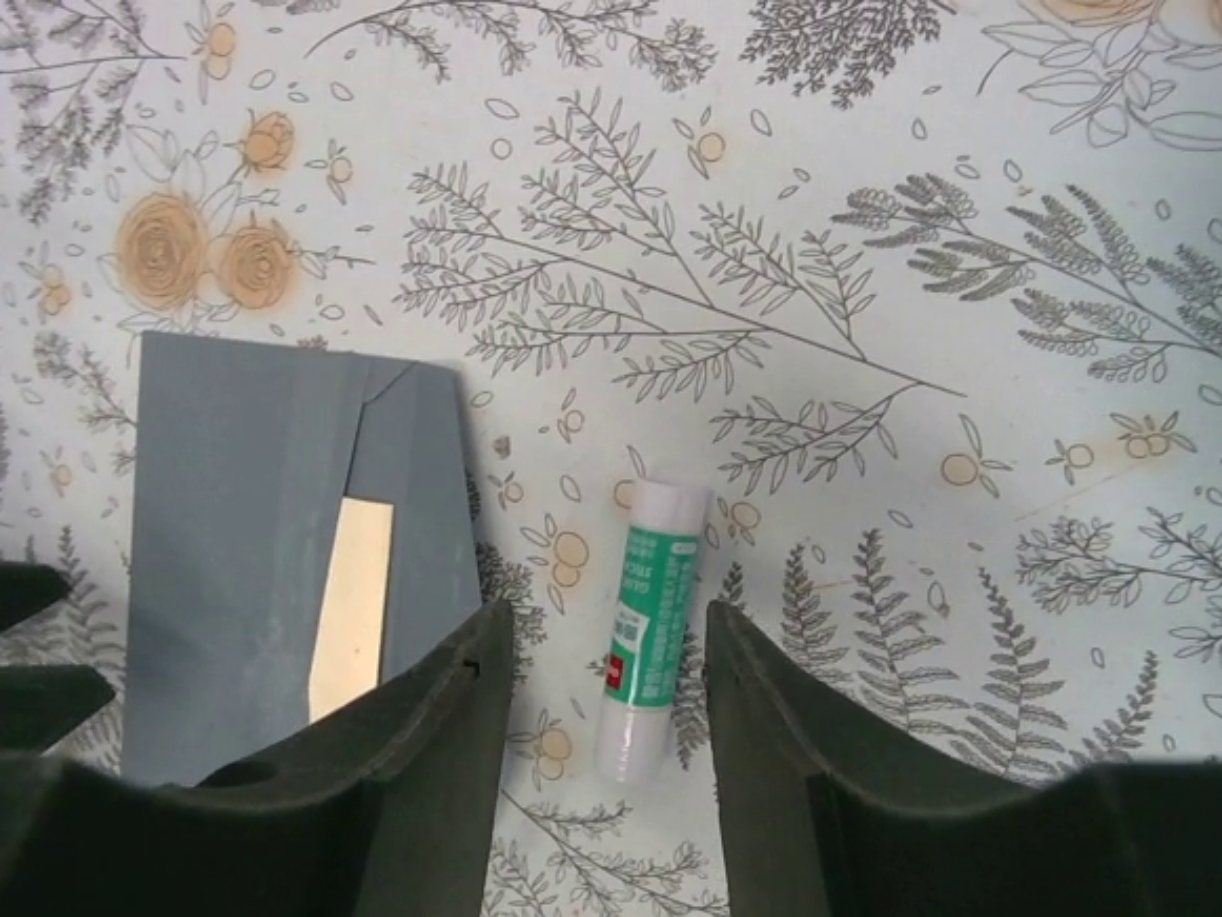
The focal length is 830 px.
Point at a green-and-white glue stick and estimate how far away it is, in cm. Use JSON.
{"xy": [659, 556], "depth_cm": 21.6}
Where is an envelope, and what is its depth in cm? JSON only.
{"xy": [261, 436], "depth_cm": 27.4}
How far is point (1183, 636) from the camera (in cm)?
19.7
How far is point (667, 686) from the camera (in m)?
0.22
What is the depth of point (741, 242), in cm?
22.1
